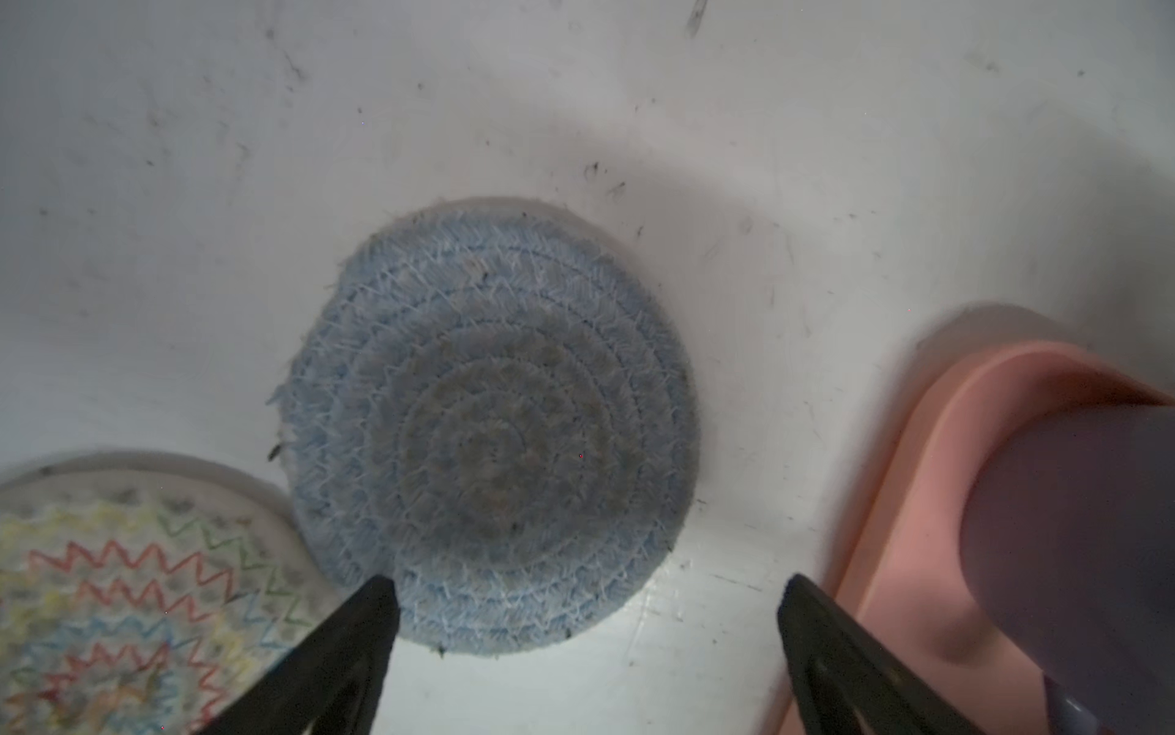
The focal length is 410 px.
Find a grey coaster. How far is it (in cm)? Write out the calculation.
Position in the image: (487, 404)
Edges: (437, 209), (541, 645)
Size in the image = √((541 - 437)² + (645 - 209)²) = 448 px
Real size ≈ 11.4 cm
Depth = focal length · real size / size in the image = 410 · 11.4 / 448 = 10.4 cm
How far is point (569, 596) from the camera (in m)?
0.12
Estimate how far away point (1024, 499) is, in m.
0.12
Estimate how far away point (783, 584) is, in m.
0.13
